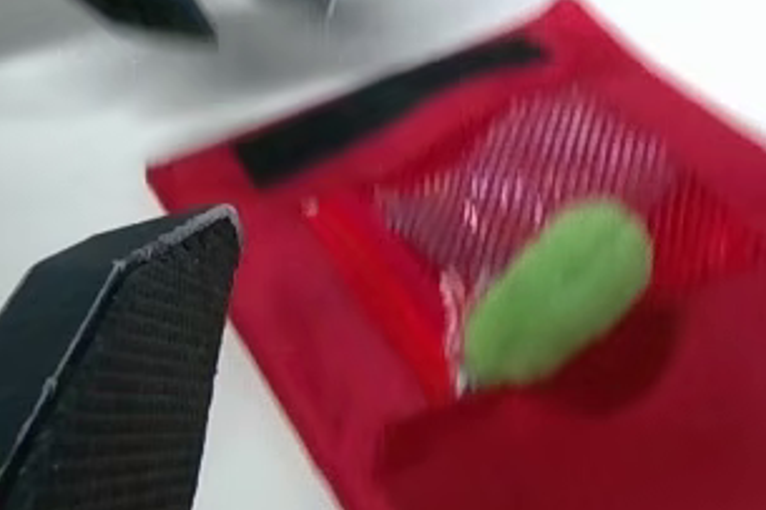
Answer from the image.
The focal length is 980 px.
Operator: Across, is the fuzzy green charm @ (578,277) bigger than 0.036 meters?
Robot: no
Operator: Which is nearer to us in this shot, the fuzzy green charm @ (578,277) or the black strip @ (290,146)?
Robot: The fuzzy green charm, I think.
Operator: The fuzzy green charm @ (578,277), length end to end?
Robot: My estimate is 5.5 centimeters.
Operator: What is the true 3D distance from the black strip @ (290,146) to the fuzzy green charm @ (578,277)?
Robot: About 14.9 centimeters, straight-line.
